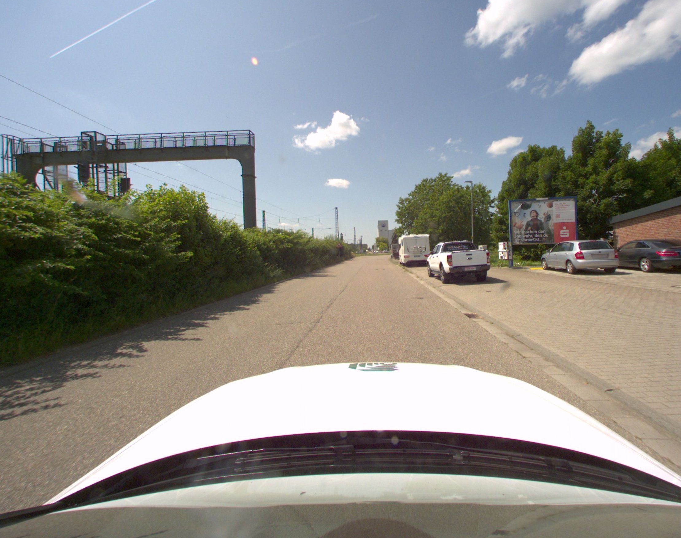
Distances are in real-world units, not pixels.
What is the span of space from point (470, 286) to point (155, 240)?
10.2m

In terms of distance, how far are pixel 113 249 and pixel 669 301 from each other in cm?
1174

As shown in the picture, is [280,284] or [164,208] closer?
[164,208]

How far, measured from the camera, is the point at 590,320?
209 inches

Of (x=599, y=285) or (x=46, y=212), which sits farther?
(x=599, y=285)

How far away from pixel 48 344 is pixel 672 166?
96.6 feet

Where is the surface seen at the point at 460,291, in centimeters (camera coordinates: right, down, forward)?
(425, 77, 1013)

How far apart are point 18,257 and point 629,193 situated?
26276 millimetres

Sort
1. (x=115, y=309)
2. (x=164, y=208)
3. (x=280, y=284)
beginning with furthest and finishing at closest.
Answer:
(x=280, y=284) > (x=164, y=208) > (x=115, y=309)

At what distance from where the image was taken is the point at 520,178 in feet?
77.3

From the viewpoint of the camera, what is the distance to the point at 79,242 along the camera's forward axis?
5992mm

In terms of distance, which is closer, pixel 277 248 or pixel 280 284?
pixel 280 284

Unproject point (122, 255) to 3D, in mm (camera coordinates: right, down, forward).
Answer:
(-4288, -284, 6376)

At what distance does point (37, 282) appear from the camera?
503 cm

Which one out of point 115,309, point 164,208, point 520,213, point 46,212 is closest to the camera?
point 46,212

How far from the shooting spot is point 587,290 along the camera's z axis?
321 inches

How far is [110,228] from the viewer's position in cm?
646

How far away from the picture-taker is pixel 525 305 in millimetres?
7033

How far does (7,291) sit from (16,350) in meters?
0.96

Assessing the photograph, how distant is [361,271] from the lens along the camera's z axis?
22736 mm

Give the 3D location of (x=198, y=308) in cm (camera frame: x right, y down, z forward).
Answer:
(-367, 100, 832)

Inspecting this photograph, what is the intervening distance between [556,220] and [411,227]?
18150mm

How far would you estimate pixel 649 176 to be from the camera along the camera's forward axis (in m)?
16.0
